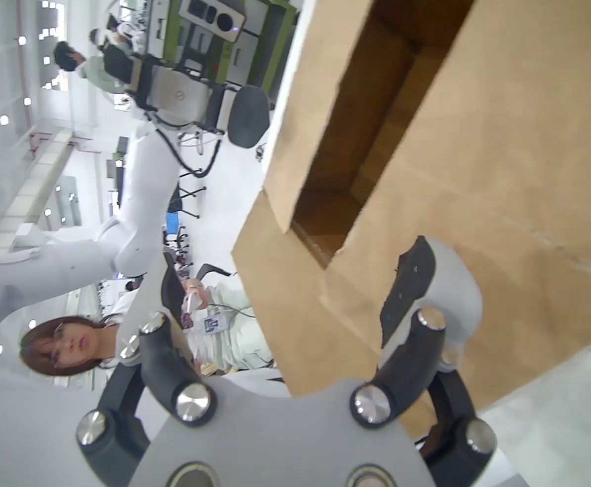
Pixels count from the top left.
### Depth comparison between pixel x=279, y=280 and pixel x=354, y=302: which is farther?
pixel x=279, y=280

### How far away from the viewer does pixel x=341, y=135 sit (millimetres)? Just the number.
323

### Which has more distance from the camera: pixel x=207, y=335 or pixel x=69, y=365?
pixel x=207, y=335

